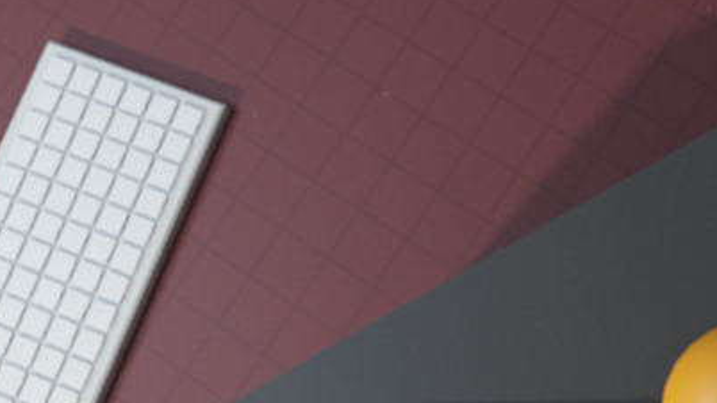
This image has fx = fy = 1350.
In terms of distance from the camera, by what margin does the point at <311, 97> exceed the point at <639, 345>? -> ~295 millimetres
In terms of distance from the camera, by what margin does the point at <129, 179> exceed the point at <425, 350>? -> ~275 millimetres
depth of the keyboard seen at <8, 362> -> ~864 millimetres
